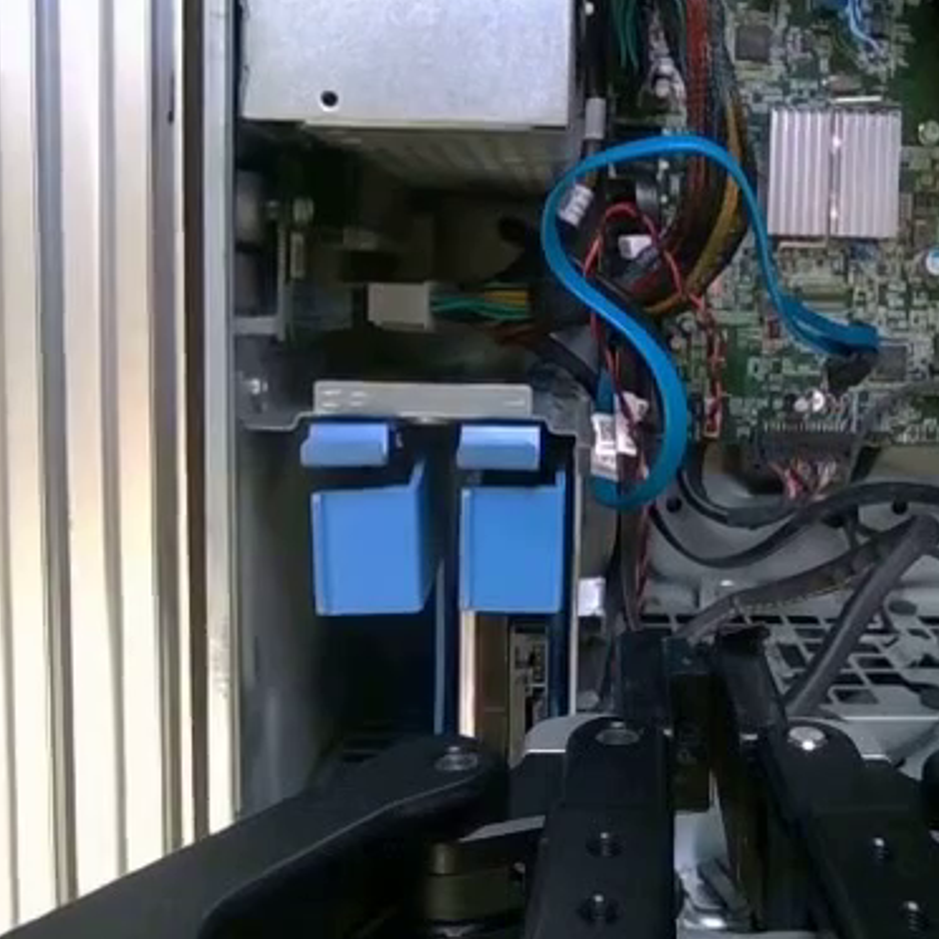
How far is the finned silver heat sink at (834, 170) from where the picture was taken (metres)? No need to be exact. Looks like 0.33 metres.
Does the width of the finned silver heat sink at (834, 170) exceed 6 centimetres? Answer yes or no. No
